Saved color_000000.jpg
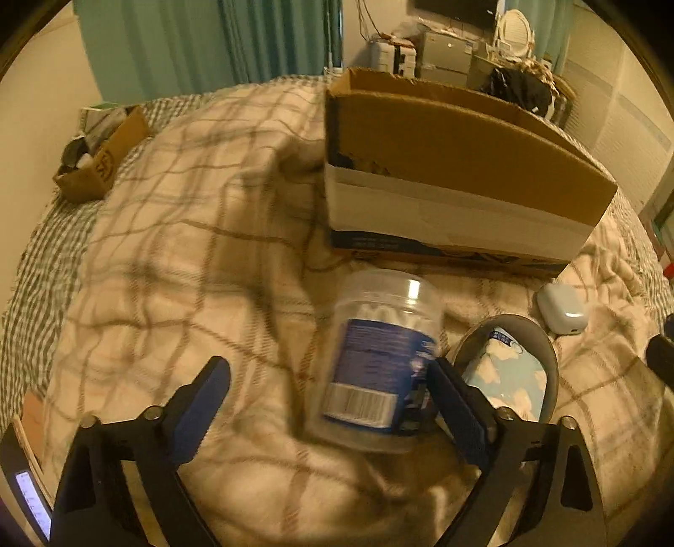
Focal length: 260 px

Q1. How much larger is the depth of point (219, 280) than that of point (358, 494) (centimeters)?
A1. 9.5 centimetres.

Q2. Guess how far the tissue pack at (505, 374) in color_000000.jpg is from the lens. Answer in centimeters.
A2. 10.1 centimetres.

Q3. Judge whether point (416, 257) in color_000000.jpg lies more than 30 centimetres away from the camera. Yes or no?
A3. No.

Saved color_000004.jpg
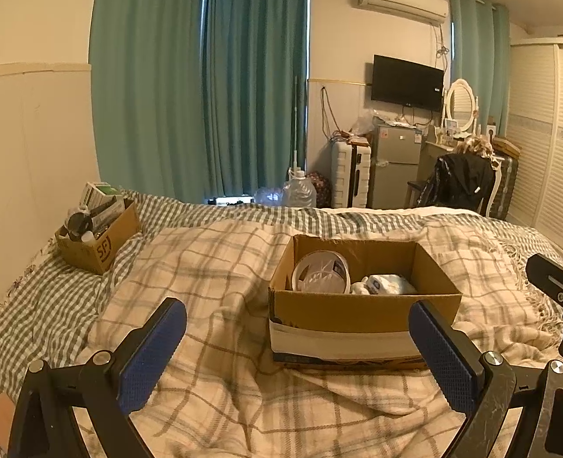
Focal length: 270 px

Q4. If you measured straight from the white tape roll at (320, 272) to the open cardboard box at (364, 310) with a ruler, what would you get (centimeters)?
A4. 10.5 centimetres.

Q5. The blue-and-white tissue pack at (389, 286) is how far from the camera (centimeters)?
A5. 37.4 centimetres.

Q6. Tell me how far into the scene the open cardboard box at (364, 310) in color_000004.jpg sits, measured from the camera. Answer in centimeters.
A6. 25.5 centimetres.

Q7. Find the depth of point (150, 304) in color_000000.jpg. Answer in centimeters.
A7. 15.8 centimetres.

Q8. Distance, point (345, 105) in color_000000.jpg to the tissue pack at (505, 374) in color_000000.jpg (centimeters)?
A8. 15.0 centimetres.

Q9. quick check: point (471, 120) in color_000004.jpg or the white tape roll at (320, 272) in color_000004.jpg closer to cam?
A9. The white tape roll at (320, 272) in color_000004.jpg.

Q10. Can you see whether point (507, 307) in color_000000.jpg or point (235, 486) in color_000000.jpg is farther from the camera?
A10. Point (507, 307) in color_000000.jpg.

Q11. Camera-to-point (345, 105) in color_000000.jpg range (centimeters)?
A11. 9.7 centimetres.

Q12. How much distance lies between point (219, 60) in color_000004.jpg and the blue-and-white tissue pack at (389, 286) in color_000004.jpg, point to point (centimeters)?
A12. 242.0 centimetres.

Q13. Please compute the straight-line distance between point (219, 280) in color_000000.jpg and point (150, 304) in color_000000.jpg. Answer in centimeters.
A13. 5.7 centimetres.

